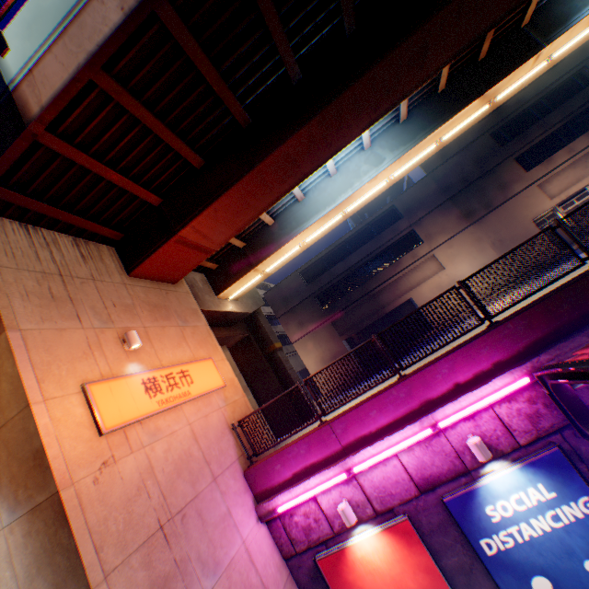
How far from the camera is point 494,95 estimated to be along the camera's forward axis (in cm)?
1207

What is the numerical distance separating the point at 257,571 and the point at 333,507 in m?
2.21

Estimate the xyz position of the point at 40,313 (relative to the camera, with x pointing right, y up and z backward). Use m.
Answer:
(-5.30, -0.39, -6.15)

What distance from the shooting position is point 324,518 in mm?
7457

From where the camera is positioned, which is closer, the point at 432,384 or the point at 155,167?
the point at 432,384

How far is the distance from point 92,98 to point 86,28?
3.83 feet

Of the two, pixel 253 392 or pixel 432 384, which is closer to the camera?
pixel 432 384

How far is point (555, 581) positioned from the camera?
19.3 ft

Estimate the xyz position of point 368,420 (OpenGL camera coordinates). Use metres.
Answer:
(1.86, -3.15, -7.38)

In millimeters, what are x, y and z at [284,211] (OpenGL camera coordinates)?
(-449, 3873, -13695)

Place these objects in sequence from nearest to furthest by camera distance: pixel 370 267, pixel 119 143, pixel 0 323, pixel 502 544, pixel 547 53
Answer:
pixel 0 323
pixel 502 544
pixel 119 143
pixel 547 53
pixel 370 267

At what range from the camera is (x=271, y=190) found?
30.8 feet

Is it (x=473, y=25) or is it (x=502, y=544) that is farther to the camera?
(x=473, y=25)

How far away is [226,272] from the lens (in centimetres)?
1437

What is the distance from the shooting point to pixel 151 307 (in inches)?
363

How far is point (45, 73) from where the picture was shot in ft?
19.2

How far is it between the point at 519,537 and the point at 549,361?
3.71 m

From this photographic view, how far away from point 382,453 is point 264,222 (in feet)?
34.8

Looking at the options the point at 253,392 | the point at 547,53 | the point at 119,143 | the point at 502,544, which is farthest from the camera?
the point at 253,392

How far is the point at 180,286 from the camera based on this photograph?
450 inches

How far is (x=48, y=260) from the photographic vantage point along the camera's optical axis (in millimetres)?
7066

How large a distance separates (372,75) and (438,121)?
19.8 feet

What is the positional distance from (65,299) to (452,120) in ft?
48.1
